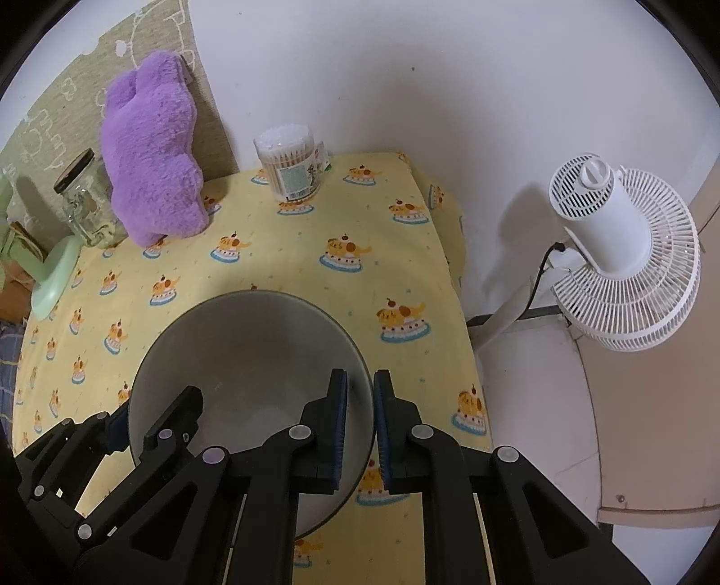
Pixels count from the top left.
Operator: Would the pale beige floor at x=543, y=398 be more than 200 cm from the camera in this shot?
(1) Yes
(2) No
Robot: 2
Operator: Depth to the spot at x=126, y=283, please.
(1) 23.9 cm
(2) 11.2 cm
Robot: 1
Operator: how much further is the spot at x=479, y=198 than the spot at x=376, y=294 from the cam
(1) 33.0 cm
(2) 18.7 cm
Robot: 2
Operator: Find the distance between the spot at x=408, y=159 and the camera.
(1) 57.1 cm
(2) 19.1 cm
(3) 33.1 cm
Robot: 3
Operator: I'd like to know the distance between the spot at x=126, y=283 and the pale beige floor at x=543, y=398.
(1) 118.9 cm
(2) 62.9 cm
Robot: 1
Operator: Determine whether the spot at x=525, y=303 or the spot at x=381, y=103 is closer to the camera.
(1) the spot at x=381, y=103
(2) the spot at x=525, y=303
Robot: 1
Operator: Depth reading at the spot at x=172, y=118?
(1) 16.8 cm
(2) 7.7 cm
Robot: 1
